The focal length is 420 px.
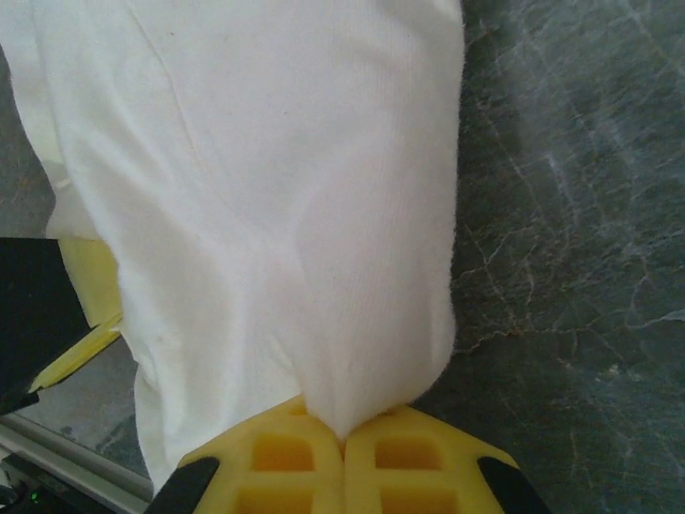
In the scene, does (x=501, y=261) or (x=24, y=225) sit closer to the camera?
(x=501, y=261)

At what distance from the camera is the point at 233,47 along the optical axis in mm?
126

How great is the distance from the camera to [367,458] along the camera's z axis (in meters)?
0.064

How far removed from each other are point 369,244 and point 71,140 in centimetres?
15.1

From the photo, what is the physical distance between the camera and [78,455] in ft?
1.040

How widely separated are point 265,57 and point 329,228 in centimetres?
6.0

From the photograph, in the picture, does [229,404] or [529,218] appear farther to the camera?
[229,404]

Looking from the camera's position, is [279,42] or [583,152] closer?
[583,152]

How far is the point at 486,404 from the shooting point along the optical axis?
4.81 inches

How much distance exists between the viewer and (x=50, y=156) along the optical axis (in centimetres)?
20.3

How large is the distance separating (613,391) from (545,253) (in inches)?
1.50

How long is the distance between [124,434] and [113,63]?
8.62 inches

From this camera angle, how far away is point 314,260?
0.311ft

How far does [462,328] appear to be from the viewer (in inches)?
4.74

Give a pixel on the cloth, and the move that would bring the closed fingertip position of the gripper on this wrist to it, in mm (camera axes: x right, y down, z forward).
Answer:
(268, 193), offset (-24, -53, 30)

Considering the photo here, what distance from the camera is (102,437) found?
0.925ft

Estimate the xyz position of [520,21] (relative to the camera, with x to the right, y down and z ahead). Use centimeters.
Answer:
(4.0, -5.3, 9.4)

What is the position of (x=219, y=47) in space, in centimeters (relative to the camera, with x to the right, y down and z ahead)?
(-4.0, -6.4, 12.9)
